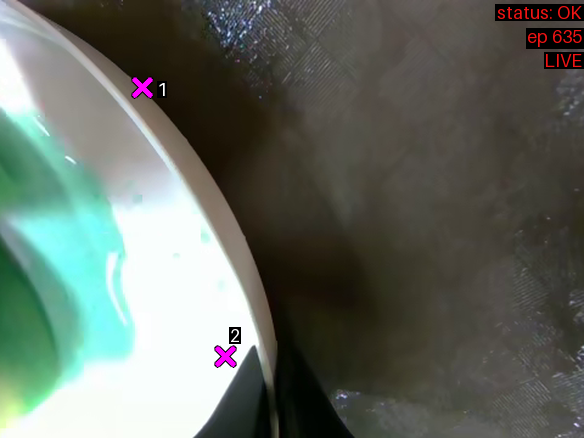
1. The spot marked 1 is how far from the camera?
92 mm
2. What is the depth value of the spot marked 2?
102 mm
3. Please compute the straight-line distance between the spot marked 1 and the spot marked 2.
70 mm
